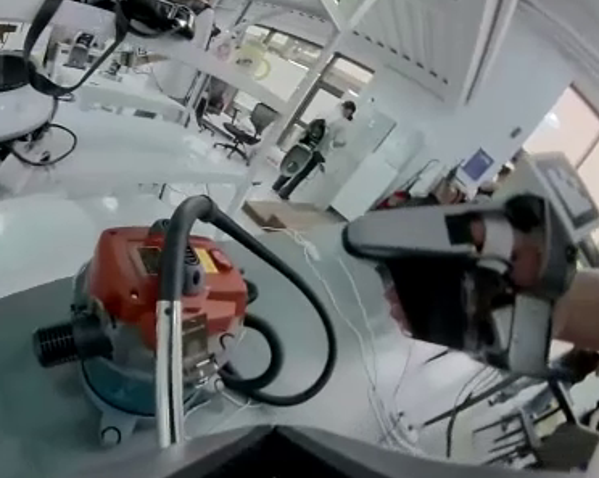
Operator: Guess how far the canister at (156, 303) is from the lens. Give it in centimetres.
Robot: Approx. 25 centimeters.
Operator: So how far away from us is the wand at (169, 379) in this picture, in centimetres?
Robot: Approx. 22 centimeters.
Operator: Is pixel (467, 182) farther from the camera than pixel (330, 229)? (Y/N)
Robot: Y.
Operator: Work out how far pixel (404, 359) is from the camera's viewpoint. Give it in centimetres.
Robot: Approx. 148 centimeters.
